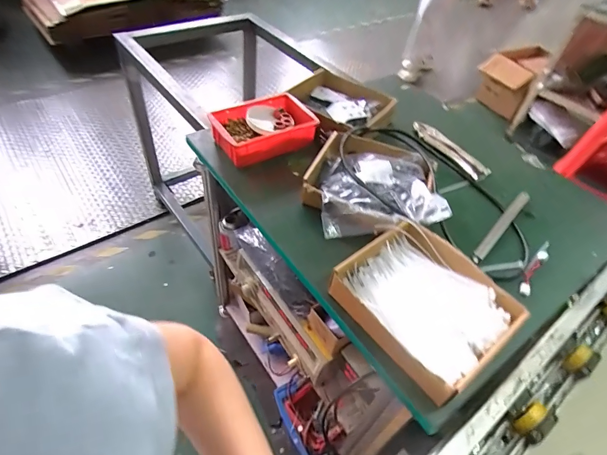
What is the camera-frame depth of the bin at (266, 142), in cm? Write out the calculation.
Opposite edges: (216, 143), (313, 113)
Real size parallel to the image plane ≈ 21.0 cm
Apparent size = sqrt((313 - 216)^2 + (143 - 113)^2) = 102 px
Focal length ≈ 370 px
Depth = focal length * real size / apparent size = 370 * 21.0 / 102 = 76.2 cm
